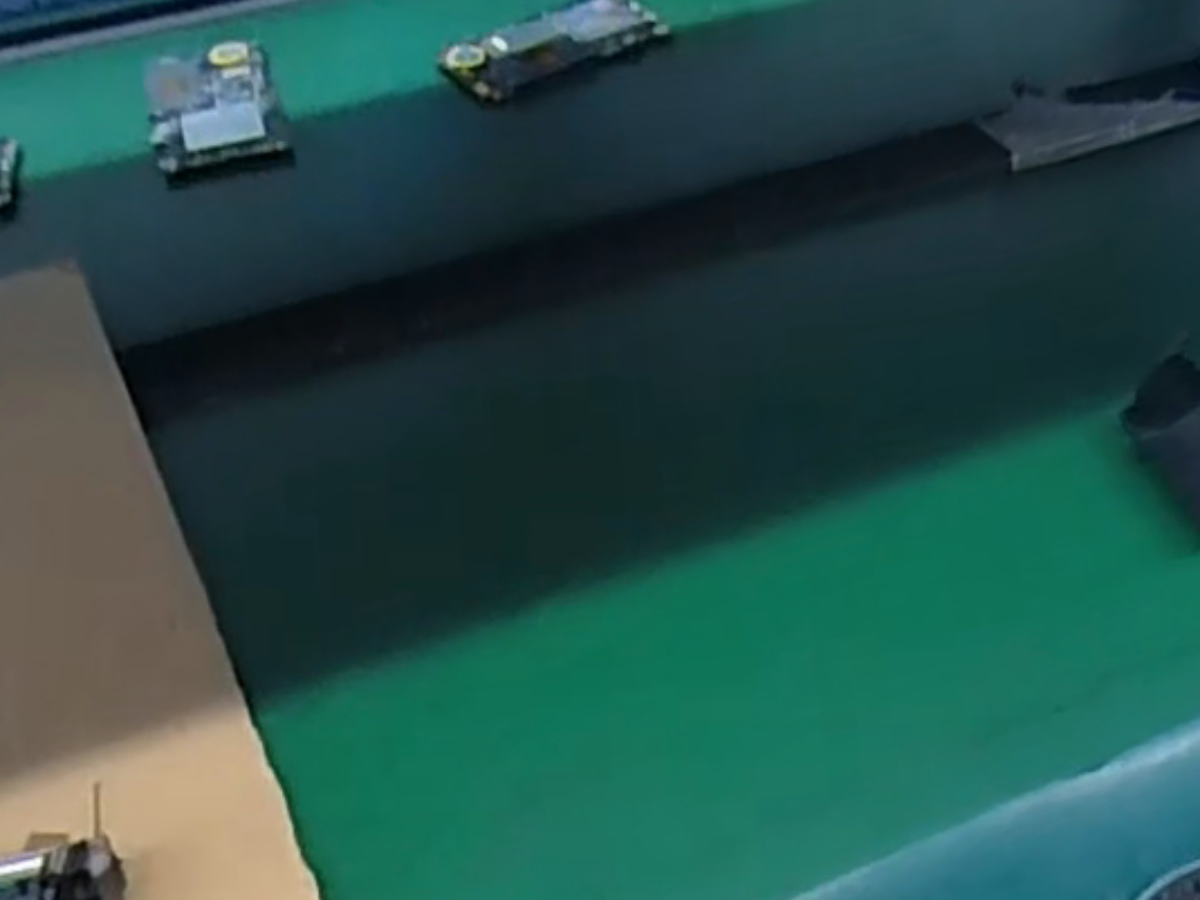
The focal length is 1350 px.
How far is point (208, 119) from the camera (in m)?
0.72
